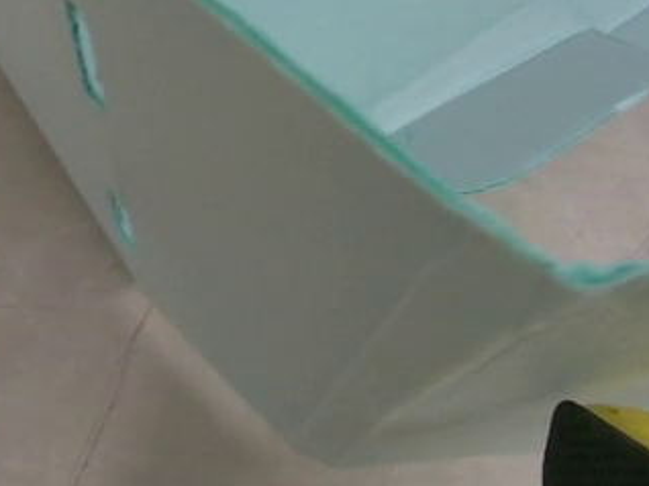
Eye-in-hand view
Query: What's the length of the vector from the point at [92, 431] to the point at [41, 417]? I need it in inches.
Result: 0.4 in
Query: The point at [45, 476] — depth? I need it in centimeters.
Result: 13.9 cm
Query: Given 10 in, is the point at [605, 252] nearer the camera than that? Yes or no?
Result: Yes
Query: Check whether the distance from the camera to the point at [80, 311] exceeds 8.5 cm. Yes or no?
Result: Yes
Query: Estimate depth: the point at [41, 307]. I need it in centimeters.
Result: 15.2 cm
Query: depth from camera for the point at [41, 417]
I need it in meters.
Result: 0.143 m
